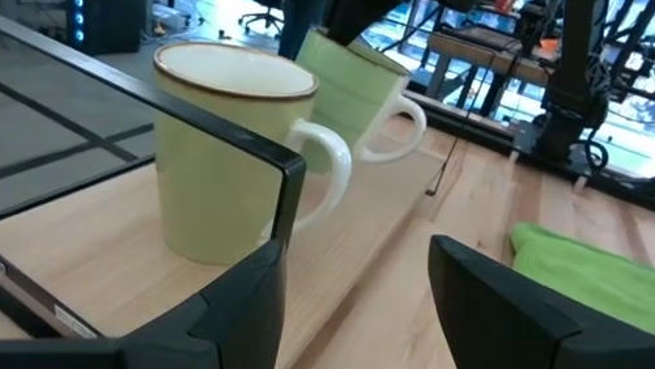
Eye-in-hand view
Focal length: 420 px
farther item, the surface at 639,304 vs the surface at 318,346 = The surface at 639,304
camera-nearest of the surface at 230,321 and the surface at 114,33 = The surface at 230,321
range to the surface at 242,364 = 6.8 cm
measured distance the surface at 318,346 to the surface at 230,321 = 24.6 cm
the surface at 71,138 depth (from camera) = 198.6 cm
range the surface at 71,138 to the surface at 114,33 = 138.3 cm
